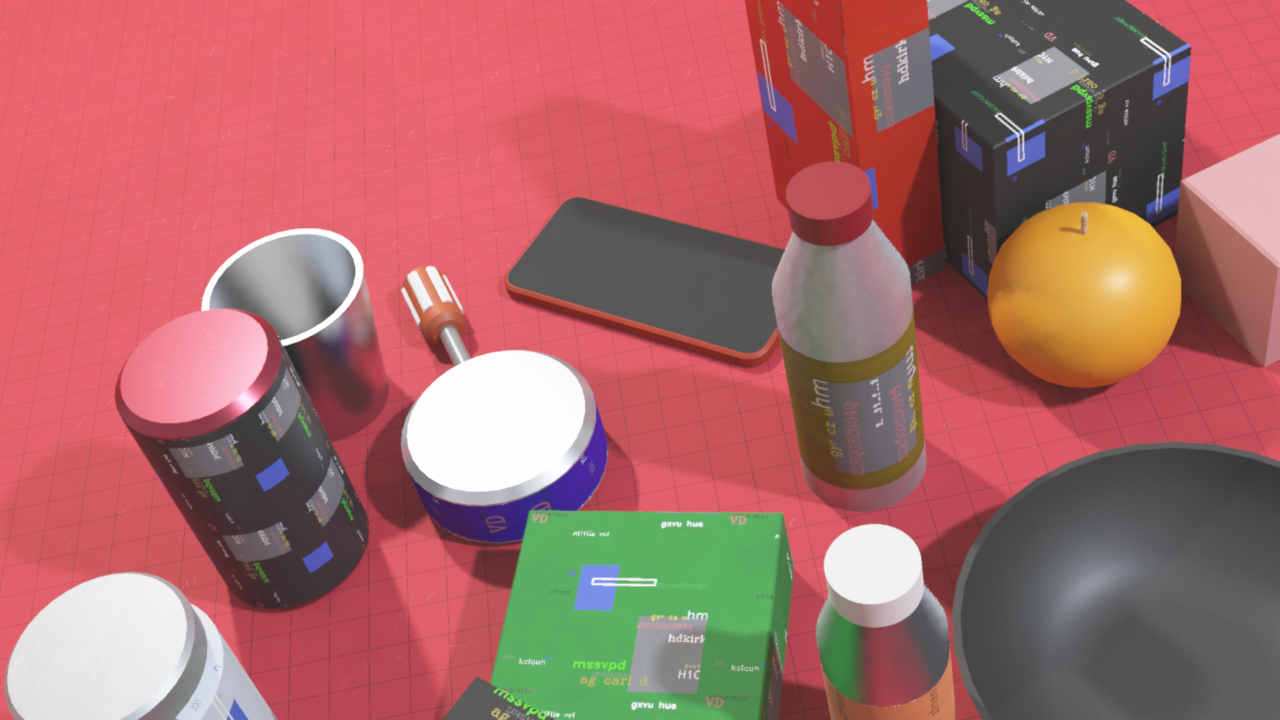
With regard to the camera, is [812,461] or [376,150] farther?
[376,150]

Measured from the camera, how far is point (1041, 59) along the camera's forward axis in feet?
2.33

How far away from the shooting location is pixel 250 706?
0.57 meters

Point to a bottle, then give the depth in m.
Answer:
(848, 344), 0.616 m

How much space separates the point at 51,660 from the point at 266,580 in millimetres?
155

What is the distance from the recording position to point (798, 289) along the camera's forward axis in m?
0.61

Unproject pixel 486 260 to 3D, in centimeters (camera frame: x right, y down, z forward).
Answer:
(-7.6, -4.9, 83.3)

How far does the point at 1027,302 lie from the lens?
675 millimetres

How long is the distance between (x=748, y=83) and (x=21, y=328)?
396 millimetres

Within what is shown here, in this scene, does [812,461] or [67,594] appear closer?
[67,594]

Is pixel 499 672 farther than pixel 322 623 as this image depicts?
No

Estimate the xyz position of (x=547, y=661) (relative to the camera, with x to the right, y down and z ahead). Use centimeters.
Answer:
(-3.4, 11.1, 62.4)

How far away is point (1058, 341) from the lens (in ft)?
2.21

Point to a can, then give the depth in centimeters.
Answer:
(504, 444), 70.4 centimeters

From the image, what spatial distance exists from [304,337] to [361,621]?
12.1 centimetres

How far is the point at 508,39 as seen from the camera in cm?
95.3

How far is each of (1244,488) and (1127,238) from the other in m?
0.11

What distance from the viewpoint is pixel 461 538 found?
2.360 feet

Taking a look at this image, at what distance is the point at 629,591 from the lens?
0.64 m
